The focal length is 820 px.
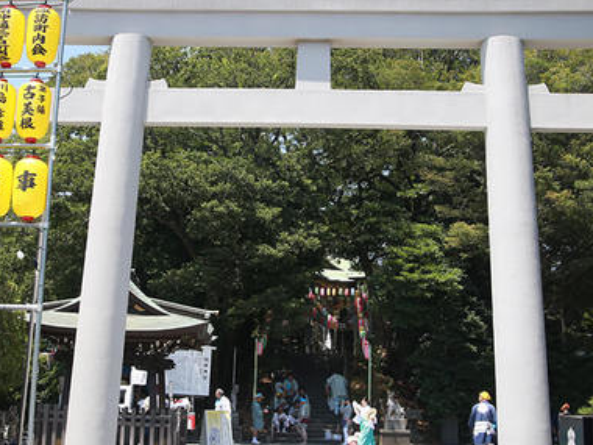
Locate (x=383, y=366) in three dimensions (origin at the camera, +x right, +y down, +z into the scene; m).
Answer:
(3.16, 5.21, 29.89)

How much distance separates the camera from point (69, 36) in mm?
12082

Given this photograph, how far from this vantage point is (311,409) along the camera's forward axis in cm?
3071

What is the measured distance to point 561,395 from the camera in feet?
92.8

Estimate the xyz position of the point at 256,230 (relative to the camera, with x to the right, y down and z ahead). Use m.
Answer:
(-1.33, 0.25, 27.44)

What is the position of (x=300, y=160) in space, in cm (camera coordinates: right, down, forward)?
(14, -222, 2882)

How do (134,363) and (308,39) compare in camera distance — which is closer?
(308,39)

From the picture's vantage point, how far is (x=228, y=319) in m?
28.2

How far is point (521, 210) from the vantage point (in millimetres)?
10810

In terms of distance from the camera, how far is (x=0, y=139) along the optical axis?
7959mm

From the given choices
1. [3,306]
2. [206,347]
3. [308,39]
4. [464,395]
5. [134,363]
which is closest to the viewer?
[3,306]

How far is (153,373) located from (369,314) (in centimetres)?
1120

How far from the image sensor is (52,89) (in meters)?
8.20

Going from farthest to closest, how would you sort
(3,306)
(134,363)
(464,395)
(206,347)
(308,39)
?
(464,395), (206,347), (134,363), (308,39), (3,306)

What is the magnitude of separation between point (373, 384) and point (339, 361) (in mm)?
4132

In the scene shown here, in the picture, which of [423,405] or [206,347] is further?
[423,405]

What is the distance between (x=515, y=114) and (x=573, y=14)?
180 cm

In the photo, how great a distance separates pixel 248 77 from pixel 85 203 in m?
7.44

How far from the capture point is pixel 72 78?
3132 cm

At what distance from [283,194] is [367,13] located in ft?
54.5

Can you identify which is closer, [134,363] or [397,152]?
[134,363]

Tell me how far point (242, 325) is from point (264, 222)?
5188 mm

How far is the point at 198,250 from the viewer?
28.8m
